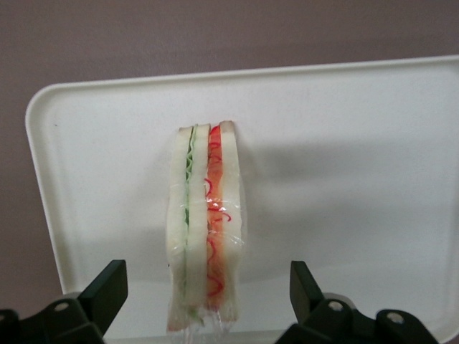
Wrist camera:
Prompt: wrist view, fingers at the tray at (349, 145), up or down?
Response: up

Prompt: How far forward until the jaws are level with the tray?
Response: roughly 85 mm

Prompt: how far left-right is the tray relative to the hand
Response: 114 mm right

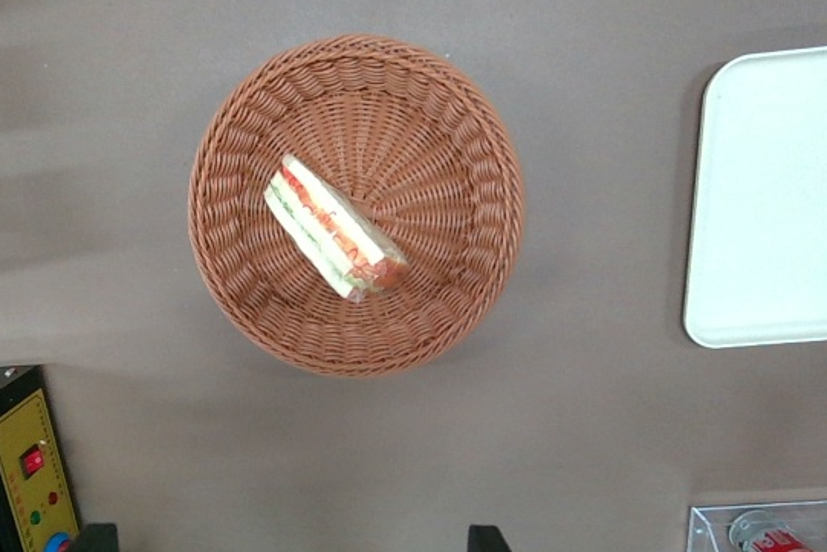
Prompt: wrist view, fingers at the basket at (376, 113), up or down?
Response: up

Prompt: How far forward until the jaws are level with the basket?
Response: roughly 400 mm

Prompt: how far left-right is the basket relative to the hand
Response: 45 mm right

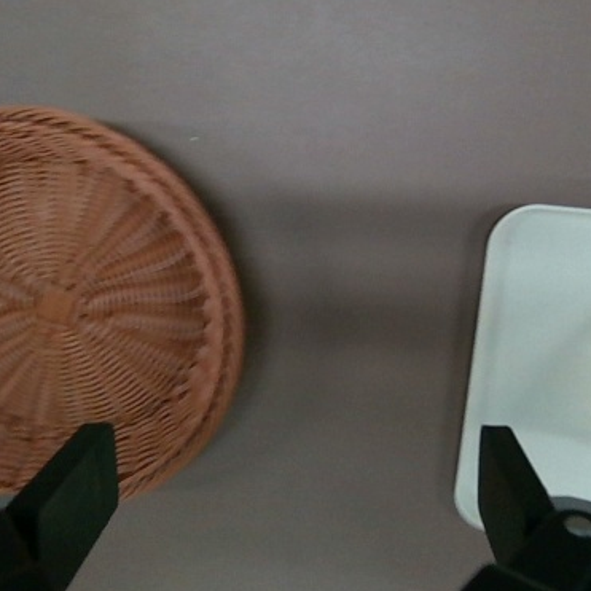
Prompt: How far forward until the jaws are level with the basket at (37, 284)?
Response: roughly 298 mm

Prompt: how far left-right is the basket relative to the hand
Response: 220 mm left

